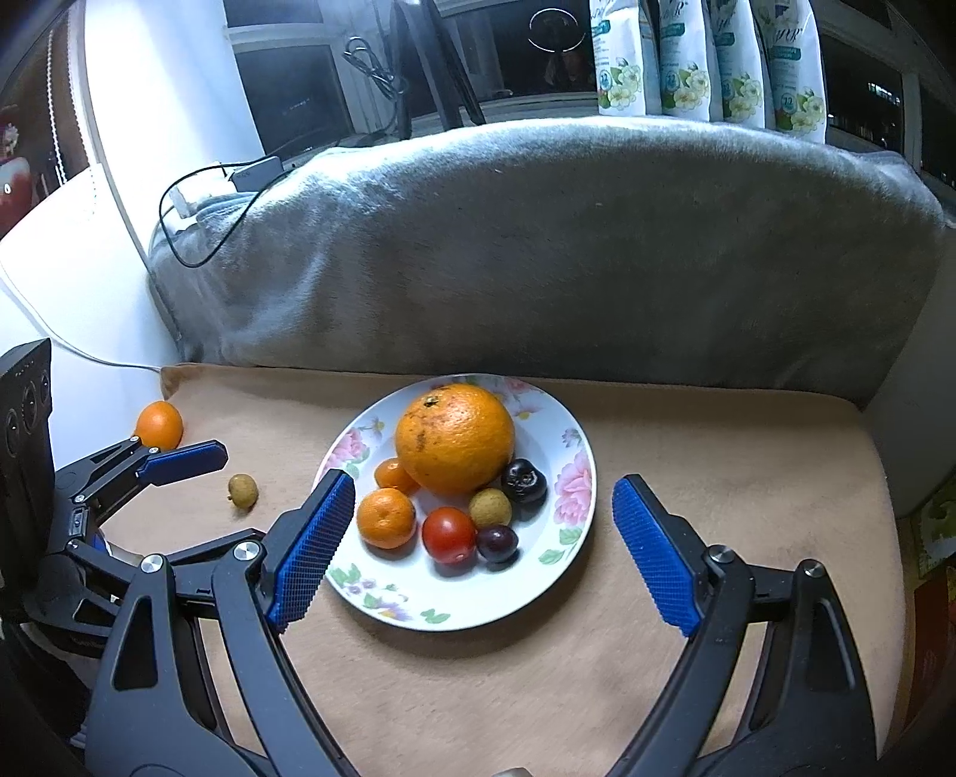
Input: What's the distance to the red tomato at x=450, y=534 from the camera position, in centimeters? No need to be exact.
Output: 18 centimeters
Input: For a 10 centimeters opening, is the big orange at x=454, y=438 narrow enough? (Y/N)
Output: Y
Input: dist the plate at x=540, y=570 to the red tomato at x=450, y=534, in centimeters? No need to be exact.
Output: 5 centimeters
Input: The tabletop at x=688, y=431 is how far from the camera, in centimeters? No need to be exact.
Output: 21 centimeters
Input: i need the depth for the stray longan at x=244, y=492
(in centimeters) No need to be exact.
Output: 24 centimeters
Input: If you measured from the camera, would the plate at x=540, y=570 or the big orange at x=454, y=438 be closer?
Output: the plate
